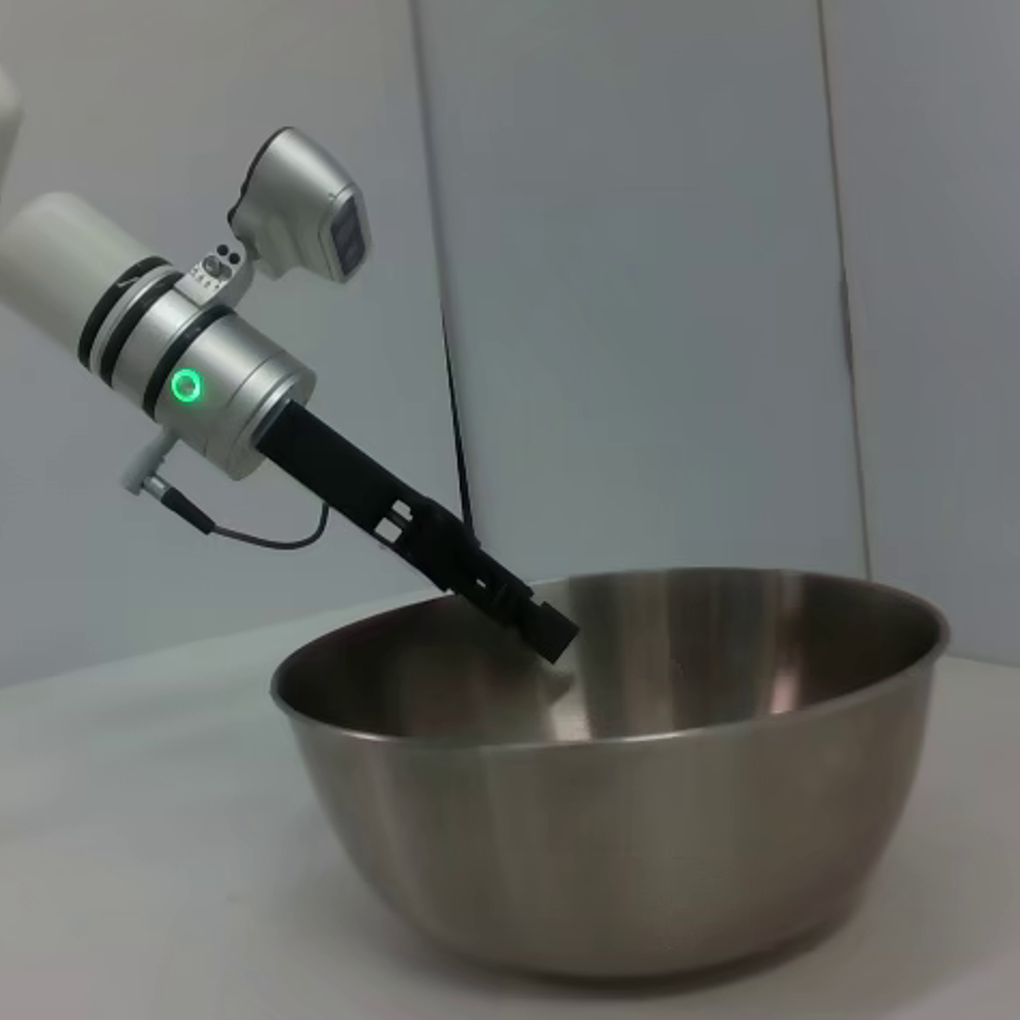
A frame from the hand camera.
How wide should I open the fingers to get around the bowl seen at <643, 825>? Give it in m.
0.175 metres.
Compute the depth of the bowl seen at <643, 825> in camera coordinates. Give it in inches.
13.8 inches.
